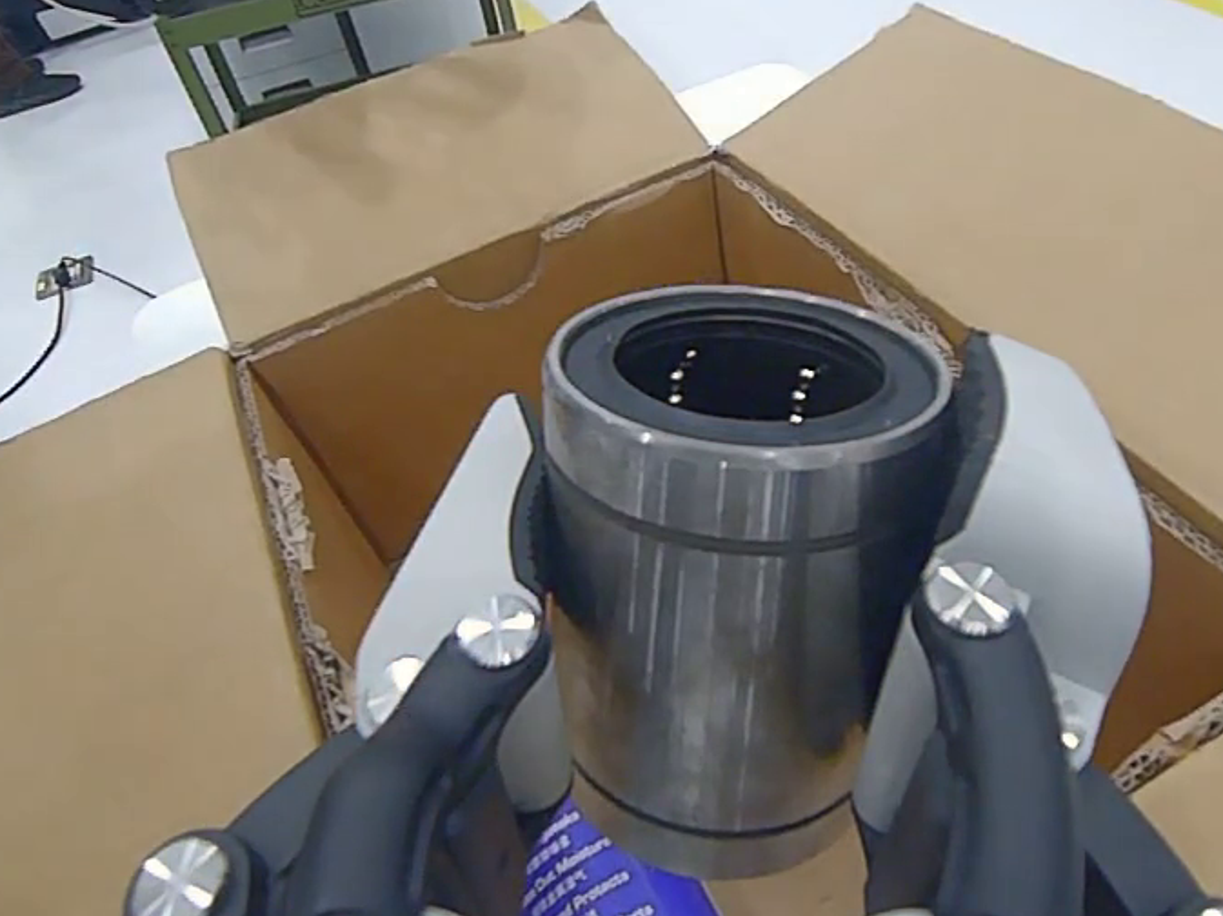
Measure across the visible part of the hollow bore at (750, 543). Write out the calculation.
Real size ≈ 8.0 cm
Endpoints: (743, 290), (760, 873)
Apparent size = √((760 − 743)² + (873 − 290)²) = 583 px
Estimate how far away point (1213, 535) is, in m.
0.234
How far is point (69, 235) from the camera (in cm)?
177.4
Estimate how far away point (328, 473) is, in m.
0.388
